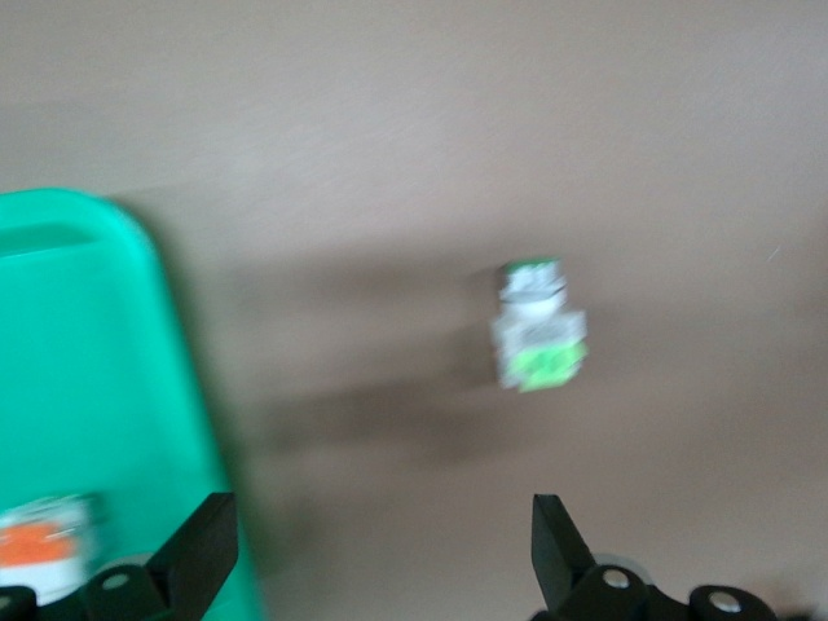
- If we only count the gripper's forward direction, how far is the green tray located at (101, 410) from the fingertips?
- 9.4 cm
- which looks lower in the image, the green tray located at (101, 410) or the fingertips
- the fingertips
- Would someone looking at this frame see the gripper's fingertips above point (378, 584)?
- yes
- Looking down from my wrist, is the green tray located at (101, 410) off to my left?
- yes
